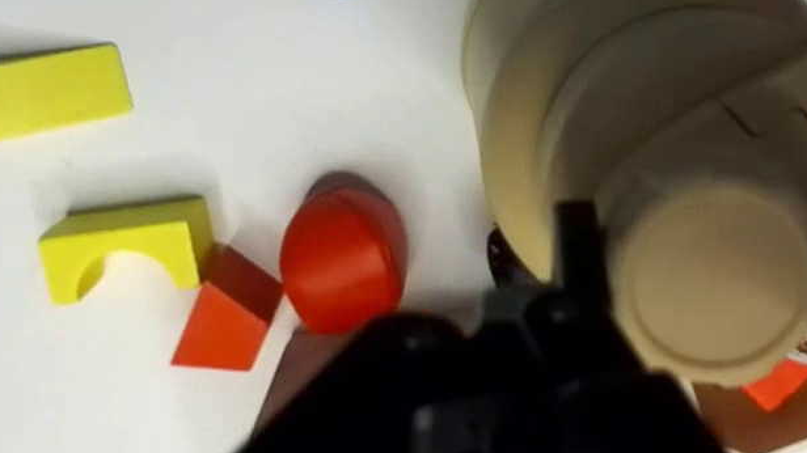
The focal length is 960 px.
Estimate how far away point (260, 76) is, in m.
0.408
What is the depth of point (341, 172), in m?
0.421
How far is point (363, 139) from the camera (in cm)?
41.8
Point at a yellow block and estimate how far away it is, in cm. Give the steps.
Position in the image: (17, 97)
Endpoints: (28, 57), (44, 130)
Apparent size = √((44 − 28)² + (130 − 57)²) = 75 px
Physical size ≈ 3.0 cm
Depth = focal length × physical size ÷ apparent size = 960 × 3.0 ÷ 75 = 38.4 cm
